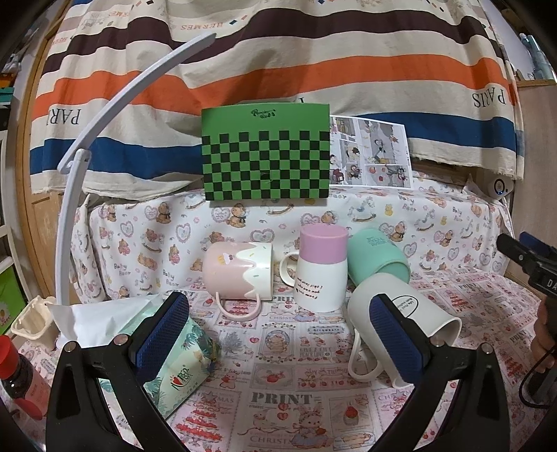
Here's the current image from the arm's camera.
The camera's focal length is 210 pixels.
How far do you reckon the surface at (418, 114) is from the surface at (355, 106)? Roughly is fine.

15cm.

Report the depth value at the surface at (276, 234). Roughly is fine.

32cm.

Kindly provide the distance between the surface at (343, 58) and the surface at (272, 404). Roughly is fine.

57cm.

depth from camera for the surface at (272, 404)
Roughly is fine.

14cm.

Would you say the surface at (374, 229) lies more than 60cm from where the camera is?

Nope.

I'd like to know the distance between the surface at (435, 155) and the surface at (276, 234). Roughly is fine.

39cm.

How far is the surface at (435, 155) from me, looking through this camera? Roughly is fine.

35cm.

